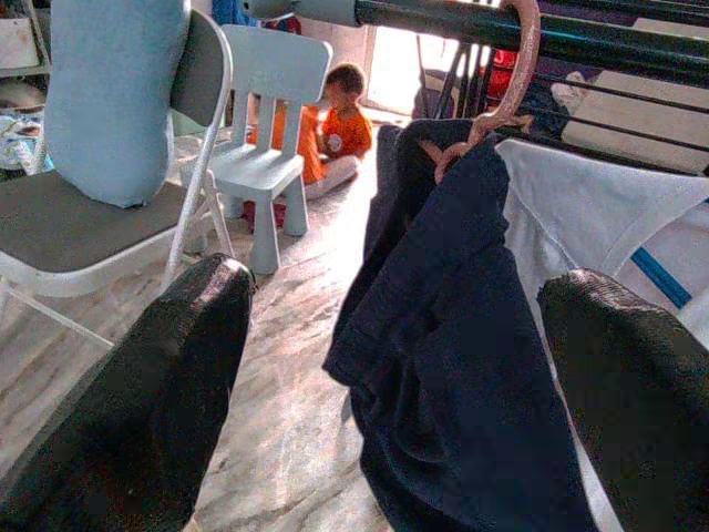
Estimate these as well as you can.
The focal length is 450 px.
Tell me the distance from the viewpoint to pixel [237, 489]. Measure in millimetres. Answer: 827 millimetres
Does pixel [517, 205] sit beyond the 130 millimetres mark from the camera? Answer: yep
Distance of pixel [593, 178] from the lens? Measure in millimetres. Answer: 265 millimetres
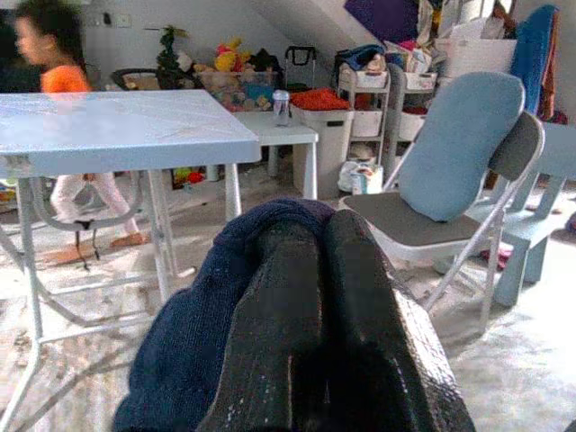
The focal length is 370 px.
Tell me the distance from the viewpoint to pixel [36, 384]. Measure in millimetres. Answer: 1006 millimetres
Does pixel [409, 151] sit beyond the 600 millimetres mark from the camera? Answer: yep
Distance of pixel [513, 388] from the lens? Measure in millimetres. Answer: 1023 millimetres
